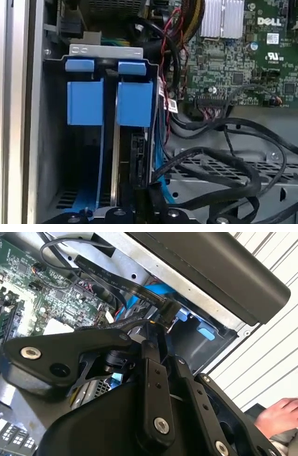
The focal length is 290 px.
How far away from the viewer does the disk at <137, 156> sit?
approximately 178 mm

How far away from the viewer does pixel <91, 184> sit?
approximately 263 mm

How far away from the viewer does pixel <70, 11> sit?
approximately 189 mm

How far away from the viewer does pixel <9, 184> sit?
approximately 311 mm

